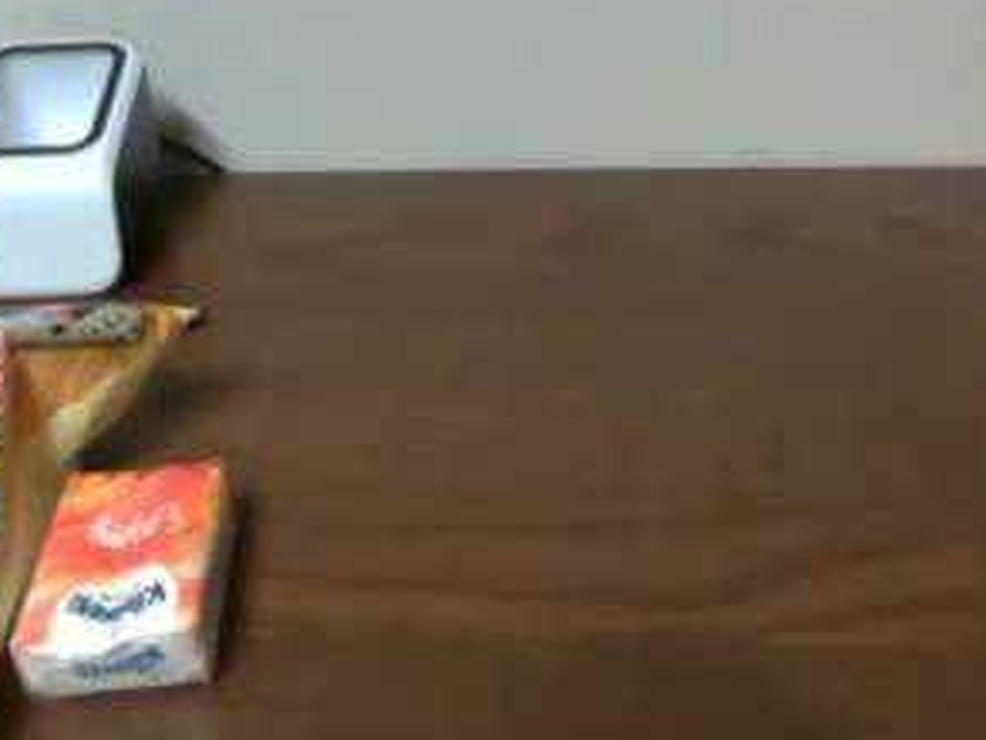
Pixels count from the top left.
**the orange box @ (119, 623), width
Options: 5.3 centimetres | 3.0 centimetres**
5.3 centimetres

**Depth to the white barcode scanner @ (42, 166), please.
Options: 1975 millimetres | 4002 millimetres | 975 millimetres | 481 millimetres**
481 millimetres

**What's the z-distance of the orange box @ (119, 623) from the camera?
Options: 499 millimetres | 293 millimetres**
293 millimetres

